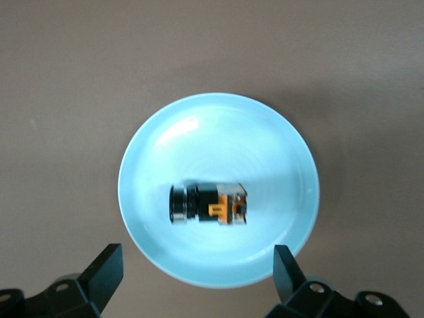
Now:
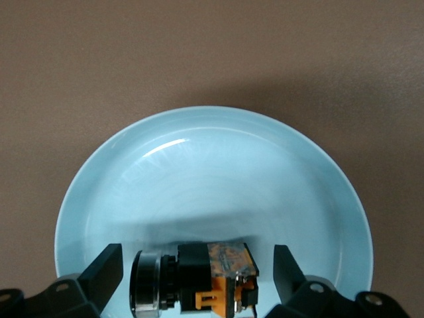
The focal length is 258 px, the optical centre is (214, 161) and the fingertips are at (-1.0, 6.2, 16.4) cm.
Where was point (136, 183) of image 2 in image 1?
[169, 145]
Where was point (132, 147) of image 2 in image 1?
[167, 121]
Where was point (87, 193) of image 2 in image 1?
[137, 153]
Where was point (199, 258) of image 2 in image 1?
[210, 188]
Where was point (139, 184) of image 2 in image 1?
[171, 146]
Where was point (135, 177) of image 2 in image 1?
[169, 141]
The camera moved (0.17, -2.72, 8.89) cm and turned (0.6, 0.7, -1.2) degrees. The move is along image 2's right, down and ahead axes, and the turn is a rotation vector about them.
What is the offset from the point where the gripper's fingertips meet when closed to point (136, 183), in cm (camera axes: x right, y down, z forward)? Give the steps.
In image 1: (169, 145)
Lens distortion: small
With the camera's turn undone = (169, 145) rotated by (-0.6, -0.7, 1.2) degrees = (166, 147)
Parallax in y = 147 − 183 = -36 px
Pixels from centre = 147 − 161 = -14 px
Depth = (focal length × move down − pixels from centre × move ahead) / parallax = (258 × (-2.72) − (-14) × 8.89) / (-36) = (-701.76 − (-124.46)) / (-36) = -577.3 / (-36) = 16.0 cm
Right of the camera = (x − centre x) × depth / focal length = (136 − 214) × 16.0 / 258 = -4.8 cm
Down from the camera = (y − centre y) × depth / focal length = (183 − 161) × 16.0 / 258 = 1.4 cm
Offset = (right, down, depth) − fingertips = (-4.8, 1.4, 16.0) − (-1.0, 6.2, 16.4) = (-3.8, -4.8, -0.4) cm
Between the fingers? no
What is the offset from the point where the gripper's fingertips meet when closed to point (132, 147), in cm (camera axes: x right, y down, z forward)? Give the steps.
In image 1: (167, 121)
Lens distortion: small
With the camera's turn undone = (167, 121) rotated by (-0.6, -0.7, 1.2) degrees = (165, 123)
Parallax in x = 165 − 132 = 33 px
Pixels from centre = 165 − 214 = -49 px
Depth = (focal length × move right − pixels from centre × move ahead) / parallax = (258 × 0.17 − (-49) × 8.89) / 33 = (43.86 − (-435.61)) / 33 = 479.47 / 33 = 14.5 cm
Right of the camera = (x − centre x) × depth / focal length = (132 − 214) × 14.5 / 258 = -4.6 cm
Down from the camera = (y − centre y) × depth / focal length = (147 − 161) × 14.5 / 258 = -0.8 cm
Offset = (right, down, depth) − fingertips = (-4.6, -0.8, 14.5) − (-1.0, 6.2, 16.4) = (-3.6, -7.0, -1.9) cm
Between the fingers? no
